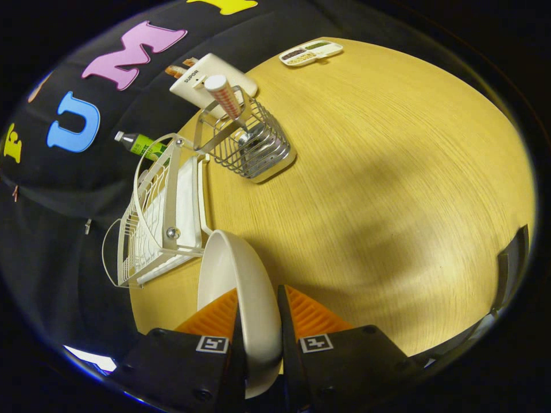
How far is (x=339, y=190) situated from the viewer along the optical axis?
16.6 cm

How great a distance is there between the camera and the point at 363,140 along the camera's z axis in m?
0.165

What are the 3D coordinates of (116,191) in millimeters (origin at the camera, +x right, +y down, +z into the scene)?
(-845, -106, 736)

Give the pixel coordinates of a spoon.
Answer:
(228, 97)

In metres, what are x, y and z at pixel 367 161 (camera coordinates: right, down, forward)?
(0.086, -0.049, 0.157)

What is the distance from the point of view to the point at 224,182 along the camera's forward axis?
278 mm

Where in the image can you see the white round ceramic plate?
(241, 285)

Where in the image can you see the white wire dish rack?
[159,218]

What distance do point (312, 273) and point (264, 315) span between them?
8.3 centimetres

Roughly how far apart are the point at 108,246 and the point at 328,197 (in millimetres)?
1090

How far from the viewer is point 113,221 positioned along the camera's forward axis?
30.52 inches

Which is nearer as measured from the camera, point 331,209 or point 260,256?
point 331,209

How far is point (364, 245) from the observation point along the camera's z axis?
0.137m

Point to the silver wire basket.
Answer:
(251,146)

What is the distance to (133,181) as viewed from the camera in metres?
0.747

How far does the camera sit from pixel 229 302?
0.104 meters

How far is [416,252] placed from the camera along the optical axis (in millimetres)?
109

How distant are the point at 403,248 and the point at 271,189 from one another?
6.16 inches

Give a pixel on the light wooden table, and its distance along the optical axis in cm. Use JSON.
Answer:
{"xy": [380, 189], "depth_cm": 14.3}

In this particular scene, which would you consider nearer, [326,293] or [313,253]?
[326,293]

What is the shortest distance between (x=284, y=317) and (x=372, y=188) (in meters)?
0.133

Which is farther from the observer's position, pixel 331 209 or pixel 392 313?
pixel 331 209
